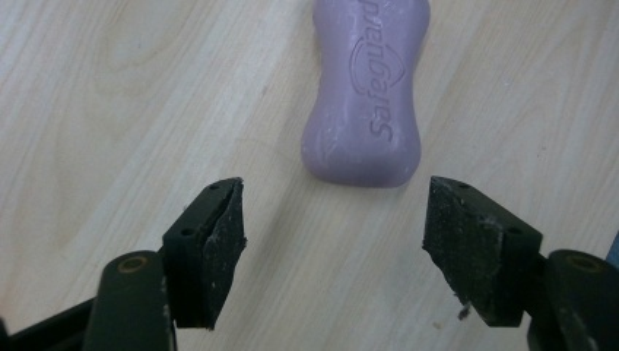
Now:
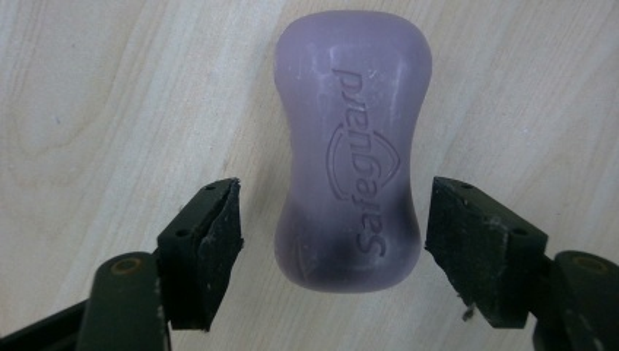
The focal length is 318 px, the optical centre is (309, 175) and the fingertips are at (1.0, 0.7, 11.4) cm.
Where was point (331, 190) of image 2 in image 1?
[352, 85]
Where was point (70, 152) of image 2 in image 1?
[144, 70]
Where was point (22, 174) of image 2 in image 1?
[103, 85]
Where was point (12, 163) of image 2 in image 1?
[97, 74]
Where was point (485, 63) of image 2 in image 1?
[472, 30]
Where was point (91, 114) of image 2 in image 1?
[165, 42]
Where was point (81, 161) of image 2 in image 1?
[151, 77]
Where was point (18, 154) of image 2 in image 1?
[103, 68]
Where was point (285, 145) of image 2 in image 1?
[313, 79]
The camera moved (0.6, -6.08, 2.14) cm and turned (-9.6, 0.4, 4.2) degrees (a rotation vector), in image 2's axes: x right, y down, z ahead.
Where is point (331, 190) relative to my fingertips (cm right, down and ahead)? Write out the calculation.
Same point in image 1: (352, 85)
Lens distortion: small
With the camera's turn undone = (352, 85) rotated by (9.6, -0.4, -4.2) degrees = (343, 21)
Parallax in y = 21 - 190 = -169 px
Pixels from centre = 21 - 175 = -154 px
Depth = (focal length × move down - pixels from centre × move ahead) / parallax = (318 × (-6.08) - (-154) × 2.14) / (-169) = (-1933.44 - (-329.56)) / (-169) = -1603.88 / (-169) = 9.5 cm
Right of the camera = (x - centre x) × depth / focal length = (331 - 309) × 9.5 / 318 = 0.7 cm
Down from the camera = (y - centre y) × depth / focal length = (190 - 175) × 9.5 / 318 = 0.4 cm
From the fingertips = (right, down, depth) - fingertips = (0.7, 0.4, 9.5) - (1.0, 0.7, 11.4) = (-0.3, -0.3, -1.9) cm
Would closing now pinch that exact spot? yes
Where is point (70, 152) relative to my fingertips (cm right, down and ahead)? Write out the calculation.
Same point in image 1: (144, 70)
Lens distortion: small
With the camera's turn undone = (144, 70) rotated by (9.6, -0.4, -4.2) degrees = (120, 20)
Parallax in y = 20 - 152 = -132 px
Pixels from centre = 20 - 175 = -155 px
Depth = (focal length × move down - pixels from centre × move ahead) / parallax = (318 × (-6.08) - (-155) × 2.14) / (-132) = (-1933.44 - (-331.7)) / (-132) = -1601.74 / (-132) = 12.1 cm
Right of the camera = (x - centre x) × depth / focal length = (70 - 309) × 12.1 / 318 = -9.1 cm
Down from the camera = (y - centre y) × depth / focal length = (152 - 175) × 12.1 / 318 = -0.9 cm
From the fingertips = (right, down, depth) - fingertips = (-9.1, -0.9, 12.1) - (1.0, 0.7, 11.4) = (-10.1, -1.6, 0.7) cm
Would closing now pinch that exact spot? no
